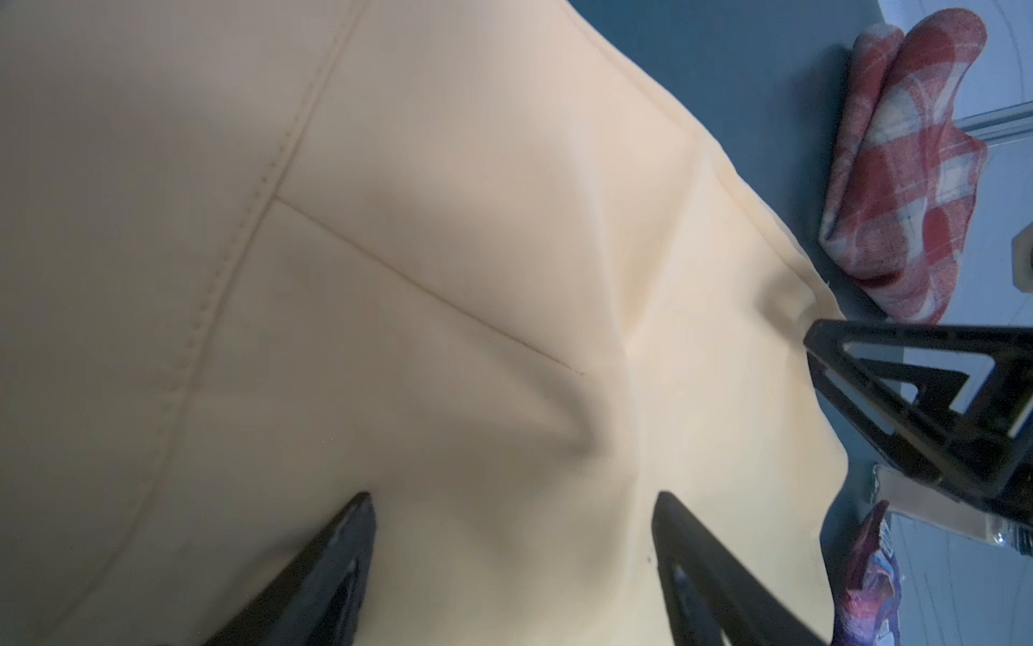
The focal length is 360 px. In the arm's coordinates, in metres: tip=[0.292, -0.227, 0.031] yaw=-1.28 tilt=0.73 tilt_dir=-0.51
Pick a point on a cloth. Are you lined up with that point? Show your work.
Cloth: pixel (909, 162)
Going straight down, the gripper lands at: (468, 488)
Gap right in the picture: about 0.360 m
Gap up in the picture: about 0.160 m
Picture right, in the arm's axes = (cos(yaw), sin(yaw)) = (cos(-1.28), sin(-1.28)) = (0.287, -0.958)
Picture up, in the arm's axes = (-sin(yaw), cos(yaw)) = (0.958, 0.287)
Move = gap right * picture right + gap up * picture up = 0.360 * (0.287, -0.958) + 0.160 * (0.958, 0.287) = (0.257, -0.299) m
Target = tip + move = (0.292, -0.227) + (0.257, -0.299) = (0.549, -0.526) m
Length of the move = sqrt(0.257^2 + (-0.299)^2) = 0.394 m
Lined up (within 0.02 m)? 0.394 >= 0.02, so no
